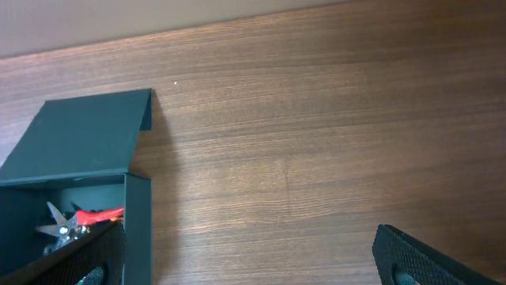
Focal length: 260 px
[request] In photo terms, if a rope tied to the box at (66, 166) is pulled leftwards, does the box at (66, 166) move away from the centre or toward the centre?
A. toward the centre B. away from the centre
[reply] B.
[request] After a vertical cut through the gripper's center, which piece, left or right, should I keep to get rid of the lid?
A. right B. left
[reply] A.
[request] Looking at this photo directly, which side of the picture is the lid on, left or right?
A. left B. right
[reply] A.
